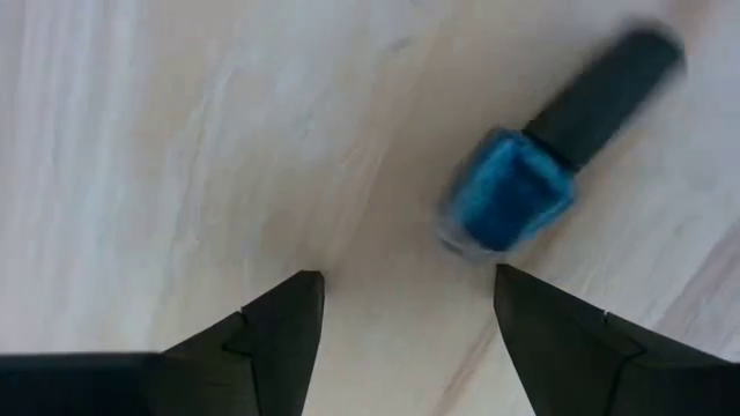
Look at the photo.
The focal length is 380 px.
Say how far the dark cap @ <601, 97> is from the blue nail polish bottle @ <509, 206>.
Around 33 mm.
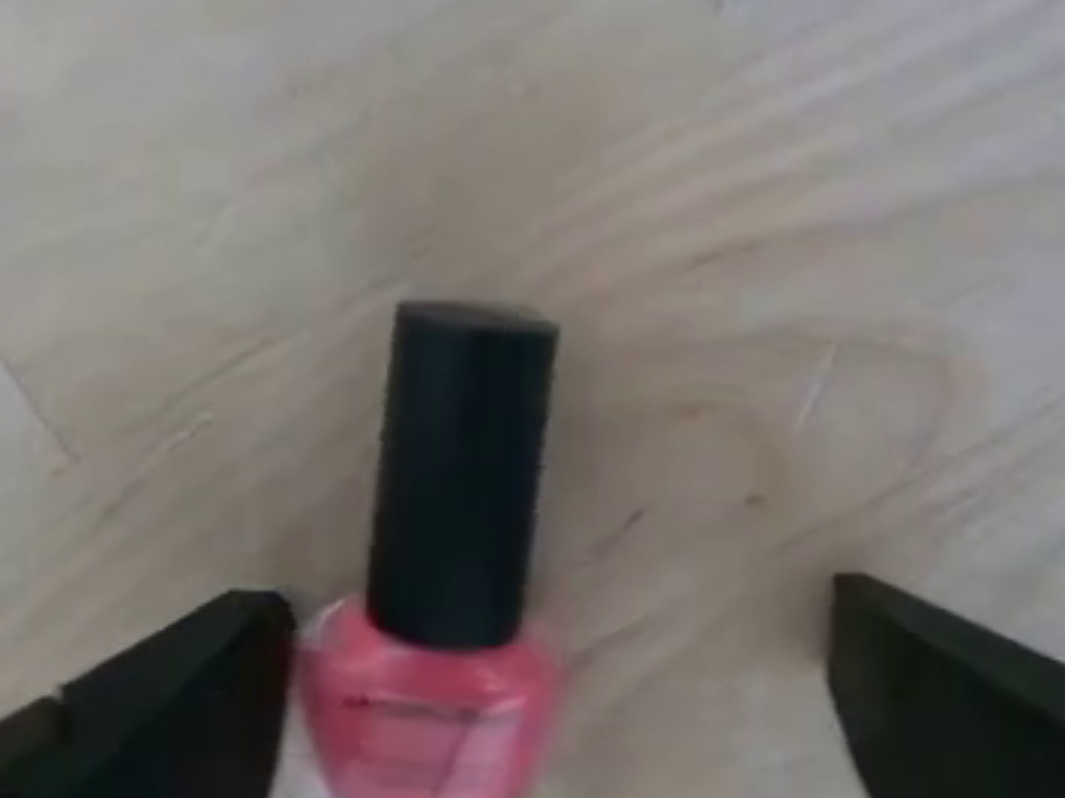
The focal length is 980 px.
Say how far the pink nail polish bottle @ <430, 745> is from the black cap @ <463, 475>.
Around 25 mm.
